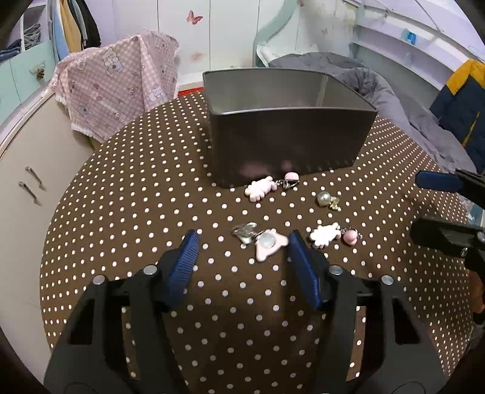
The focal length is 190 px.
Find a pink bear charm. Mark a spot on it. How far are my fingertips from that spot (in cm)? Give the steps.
Where the fingertips would meet: pixel (243, 236), depth ≈ 13.1 cm
Pink bear charm: pixel (261, 188), depth ≈ 14.4 cm
Ahead = object depth − fingertip depth = 14.4 − 13.1 = 1.3 cm
Right of the fingertips ≈ 1.4 cm
Down from the fingertips ≈ -3.4 cm
Distance = √(ahead² + right² + down²) = √(1.3² + 1.4² + (-3.4)²) = 3.9 cm
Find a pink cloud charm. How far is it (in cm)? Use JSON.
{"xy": [326, 235], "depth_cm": 11.9}
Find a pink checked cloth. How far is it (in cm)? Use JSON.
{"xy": [121, 82], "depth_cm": 59.5}
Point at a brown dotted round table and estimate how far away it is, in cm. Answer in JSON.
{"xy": [151, 196], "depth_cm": 14.4}
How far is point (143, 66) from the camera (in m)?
0.574
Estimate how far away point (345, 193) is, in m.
0.151
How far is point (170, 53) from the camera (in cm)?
93.5
